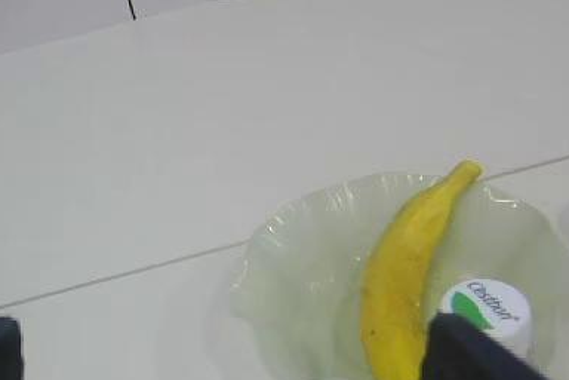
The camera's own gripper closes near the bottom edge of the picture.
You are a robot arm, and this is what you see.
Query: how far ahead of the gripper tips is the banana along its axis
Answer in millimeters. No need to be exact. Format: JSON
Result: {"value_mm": 332}
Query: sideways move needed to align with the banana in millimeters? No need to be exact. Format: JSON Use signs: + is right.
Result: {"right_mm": 124}
